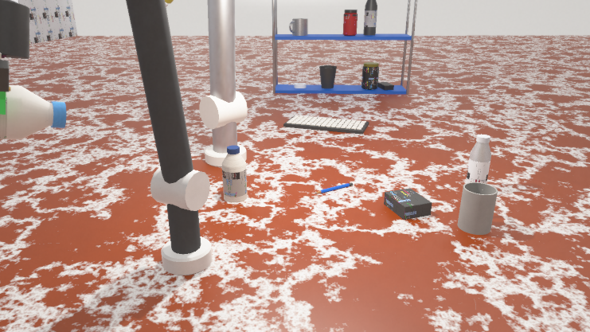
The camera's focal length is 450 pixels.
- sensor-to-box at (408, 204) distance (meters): 1.003
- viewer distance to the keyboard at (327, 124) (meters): 1.666
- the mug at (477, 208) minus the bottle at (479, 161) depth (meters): -0.173
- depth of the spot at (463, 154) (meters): 1.416
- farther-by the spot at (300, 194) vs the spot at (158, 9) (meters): 0.497
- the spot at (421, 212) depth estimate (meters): 1.011
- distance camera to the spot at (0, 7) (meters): 0.428
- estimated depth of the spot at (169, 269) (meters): 0.793
